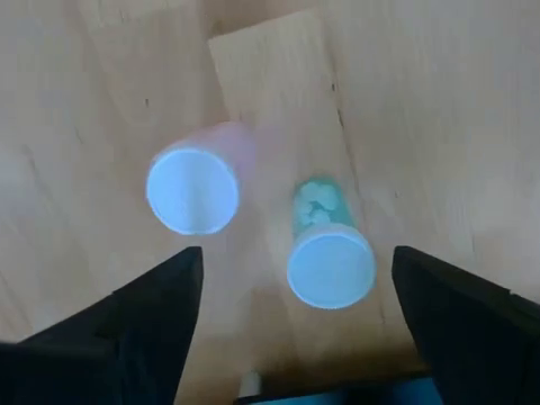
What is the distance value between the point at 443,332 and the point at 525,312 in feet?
0.065

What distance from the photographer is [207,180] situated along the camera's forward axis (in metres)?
0.100

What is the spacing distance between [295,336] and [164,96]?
136 mm

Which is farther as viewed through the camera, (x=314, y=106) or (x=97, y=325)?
(x=314, y=106)

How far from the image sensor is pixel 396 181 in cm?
16.1

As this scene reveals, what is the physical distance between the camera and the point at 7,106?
0.160m

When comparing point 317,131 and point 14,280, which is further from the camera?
point 14,280

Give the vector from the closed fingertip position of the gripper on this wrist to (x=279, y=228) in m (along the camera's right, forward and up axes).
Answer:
(-0.005, 0.062, 0.006)

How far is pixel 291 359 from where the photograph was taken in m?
0.198

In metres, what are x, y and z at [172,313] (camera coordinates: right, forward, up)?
(-0.020, 0.075, -0.023)

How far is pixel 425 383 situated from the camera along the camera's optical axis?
0.542ft

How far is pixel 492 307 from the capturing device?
0.216 feet

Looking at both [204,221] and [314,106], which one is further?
[314,106]

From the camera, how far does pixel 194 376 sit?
8.14 inches

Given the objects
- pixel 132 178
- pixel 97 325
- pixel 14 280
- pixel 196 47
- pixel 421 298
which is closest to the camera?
pixel 97 325

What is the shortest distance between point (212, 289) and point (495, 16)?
0.170 meters

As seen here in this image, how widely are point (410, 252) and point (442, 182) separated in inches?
3.04

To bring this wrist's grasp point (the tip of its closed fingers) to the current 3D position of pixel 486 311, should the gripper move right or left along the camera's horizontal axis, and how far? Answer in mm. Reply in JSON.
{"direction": "right", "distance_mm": 30}

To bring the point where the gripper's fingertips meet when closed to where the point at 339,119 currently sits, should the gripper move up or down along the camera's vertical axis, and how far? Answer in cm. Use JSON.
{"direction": "up", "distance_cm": 5.3}

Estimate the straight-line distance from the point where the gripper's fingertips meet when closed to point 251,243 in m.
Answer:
0.068

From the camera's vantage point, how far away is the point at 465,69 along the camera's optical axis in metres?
0.143

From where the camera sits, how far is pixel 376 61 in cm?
14.4

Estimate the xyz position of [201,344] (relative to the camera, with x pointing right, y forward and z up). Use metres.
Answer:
(-0.037, 0.199, -0.078)

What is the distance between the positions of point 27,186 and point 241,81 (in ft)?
0.380

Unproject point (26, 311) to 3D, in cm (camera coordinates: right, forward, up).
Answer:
(-13.6, 19.9, -6.0)

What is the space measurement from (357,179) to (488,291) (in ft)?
0.307

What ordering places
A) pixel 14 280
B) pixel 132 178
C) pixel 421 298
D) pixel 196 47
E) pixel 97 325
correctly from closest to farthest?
pixel 97 325 < pixel 421 298 < pixel 196 47 < pixel 132 178 < pixel 14 280
